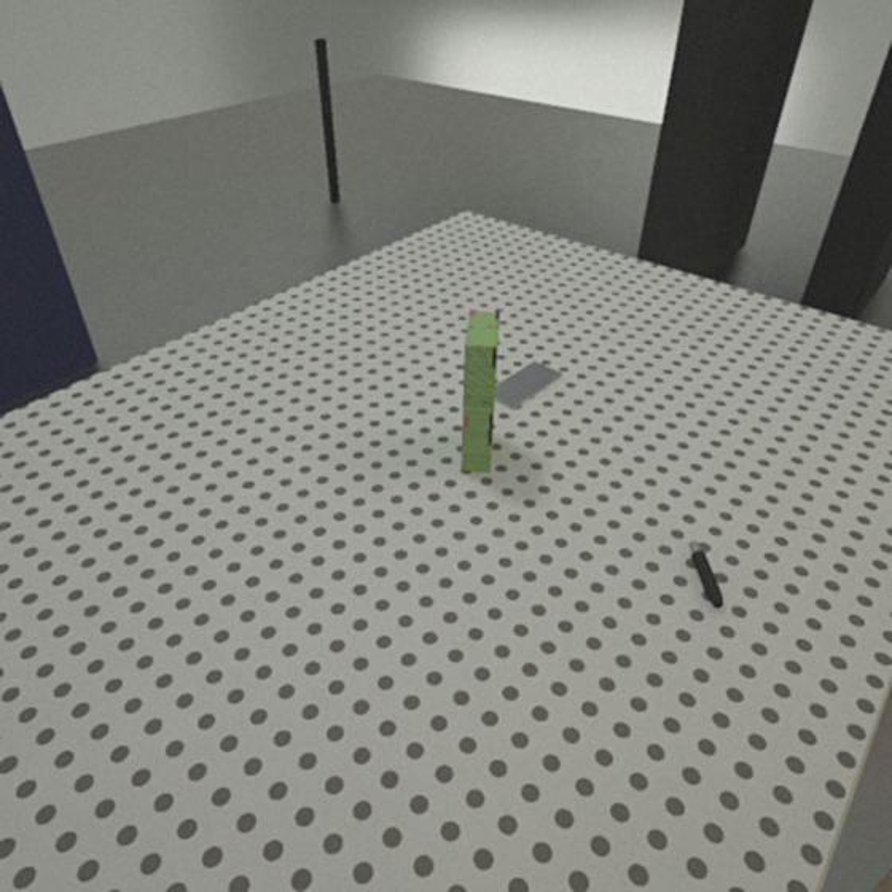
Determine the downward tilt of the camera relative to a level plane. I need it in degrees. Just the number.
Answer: 38
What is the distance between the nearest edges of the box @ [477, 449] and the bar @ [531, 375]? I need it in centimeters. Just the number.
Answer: 3.7
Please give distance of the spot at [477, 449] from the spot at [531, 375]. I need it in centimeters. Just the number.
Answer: 13.7
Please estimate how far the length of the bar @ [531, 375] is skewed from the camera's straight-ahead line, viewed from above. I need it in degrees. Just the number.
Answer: 42
